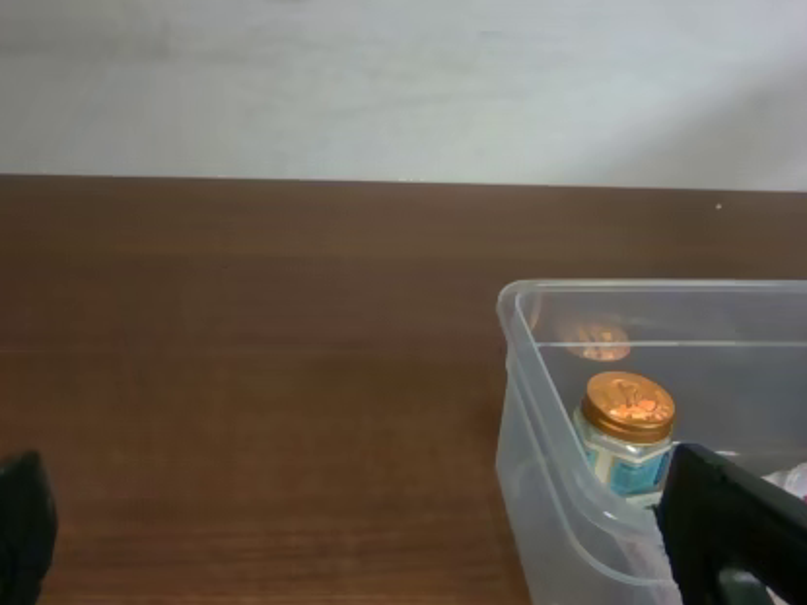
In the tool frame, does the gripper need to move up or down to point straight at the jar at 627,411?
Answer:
down
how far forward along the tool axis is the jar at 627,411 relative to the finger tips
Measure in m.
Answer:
0.143
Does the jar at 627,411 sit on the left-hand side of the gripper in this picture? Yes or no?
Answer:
No
